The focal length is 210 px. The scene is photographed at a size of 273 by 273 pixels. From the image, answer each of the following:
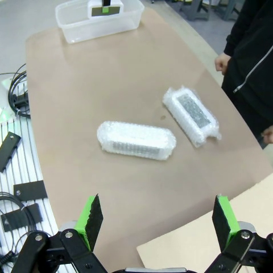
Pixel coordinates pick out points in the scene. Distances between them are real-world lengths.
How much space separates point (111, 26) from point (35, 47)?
1.018 ft

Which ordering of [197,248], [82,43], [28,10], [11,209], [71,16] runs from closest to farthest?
[197,248] → [11,209] → [82,43] → [71,16] → [28,10]

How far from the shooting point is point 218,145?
0.539m

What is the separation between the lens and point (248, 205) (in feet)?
1.141

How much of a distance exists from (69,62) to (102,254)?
23.45 inches

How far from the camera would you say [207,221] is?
331 millimetres

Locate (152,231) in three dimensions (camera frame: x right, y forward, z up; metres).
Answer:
(0.035, 0.434, -0.214)

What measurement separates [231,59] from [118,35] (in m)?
0.450

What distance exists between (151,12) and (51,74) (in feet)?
1.763

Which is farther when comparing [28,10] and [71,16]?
[28,10]

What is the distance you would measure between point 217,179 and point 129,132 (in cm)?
25.6

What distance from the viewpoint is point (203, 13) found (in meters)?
2.429

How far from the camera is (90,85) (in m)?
0.615

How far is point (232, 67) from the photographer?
69.6 centimetres

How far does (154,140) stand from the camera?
45.2 centimetres

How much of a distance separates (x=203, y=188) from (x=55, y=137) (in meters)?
0.409

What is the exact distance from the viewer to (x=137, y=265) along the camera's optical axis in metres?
0.396

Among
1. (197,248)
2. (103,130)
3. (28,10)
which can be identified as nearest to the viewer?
(197,248)

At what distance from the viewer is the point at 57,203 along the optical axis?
1.486 ft

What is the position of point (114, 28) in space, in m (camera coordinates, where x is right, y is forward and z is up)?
(-0.084, 0.709, 0.408)

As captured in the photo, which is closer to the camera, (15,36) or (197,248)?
(197,248)

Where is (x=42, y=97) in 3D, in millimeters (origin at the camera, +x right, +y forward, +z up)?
(-293, 590, 121)
